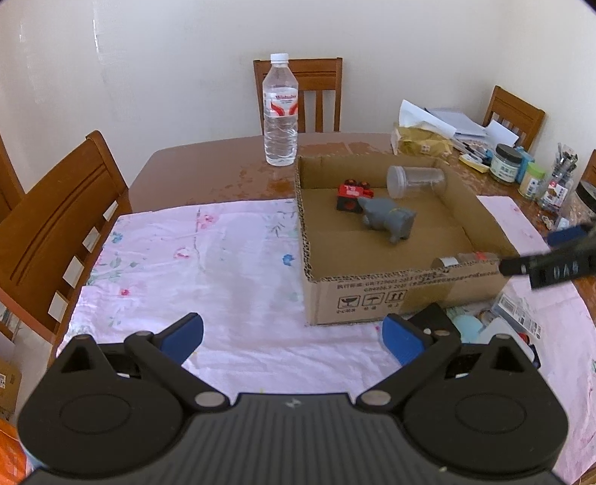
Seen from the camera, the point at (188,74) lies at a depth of 40.5 inches.
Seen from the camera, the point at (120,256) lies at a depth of 14.1 inches.
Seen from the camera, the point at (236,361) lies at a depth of 10.0 inches.
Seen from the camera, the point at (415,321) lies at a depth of 10.4 inches.
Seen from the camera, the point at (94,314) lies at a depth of 11.1 inches.
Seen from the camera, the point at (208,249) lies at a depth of 14.4 inches.
